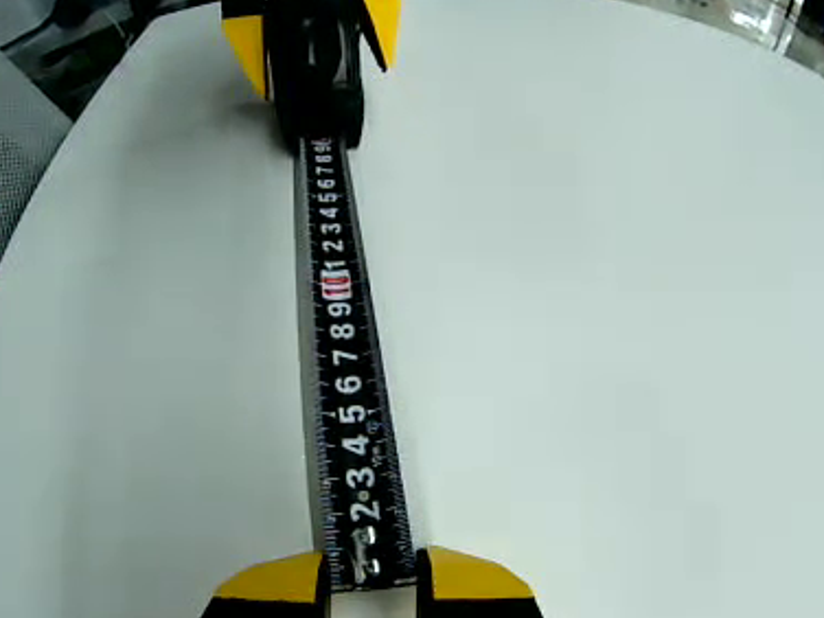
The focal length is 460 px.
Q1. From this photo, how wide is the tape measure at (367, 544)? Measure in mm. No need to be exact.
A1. 24

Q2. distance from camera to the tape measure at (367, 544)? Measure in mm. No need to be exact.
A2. 110

